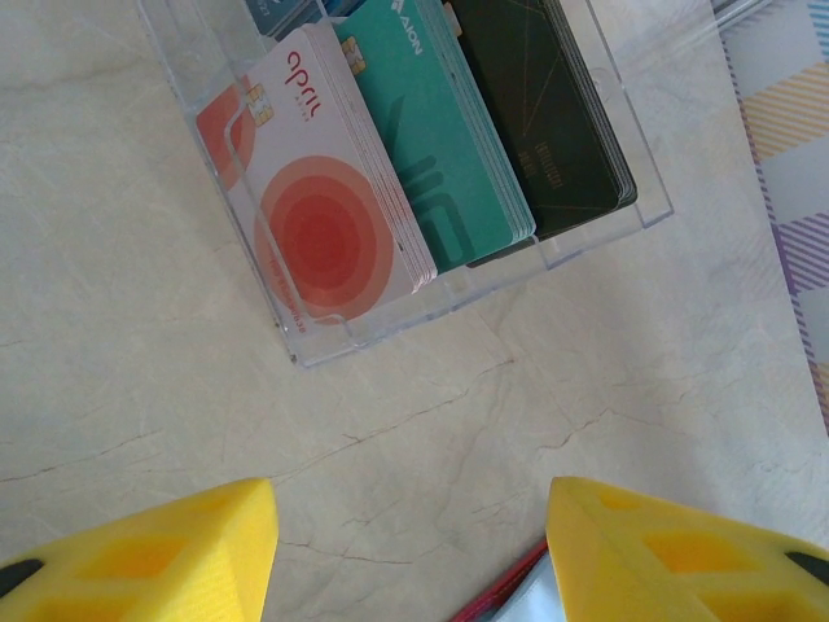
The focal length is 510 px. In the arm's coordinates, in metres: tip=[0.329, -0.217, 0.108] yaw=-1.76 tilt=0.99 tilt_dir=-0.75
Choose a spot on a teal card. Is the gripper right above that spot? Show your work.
Teal card: pixel (393, 57)
Spot straight below the gripper: (230, 498)
Offset right in the image ≈ 0.011 m
Offset up in the image ≈ 0.129 m
Image right, in the arm's axes = (cos(yaw), sin(yaw)) = (cos(-1.76), sin(-1.76)) = (-0.188, -0.982)
Image up, in the arm's axes = (-sin(yaw), cos(yaw)) = (0.982, -0.188)
Move = offset right * image right + offset up * image up = 0.011 * (-0.188, -0.982) + 0.129 * (0.982, -0.188) = (0.125, -0.035) m
Target = tip + move = (0.329, -0.217) + (0.125, -0.035) = (0.454, -0.252) m
Length of the move = sqrt(0.125^2 + (-0.035)^2) = 0.130 m
Lined up (within 0.02 m)? 0.130 >= 0.02, so no
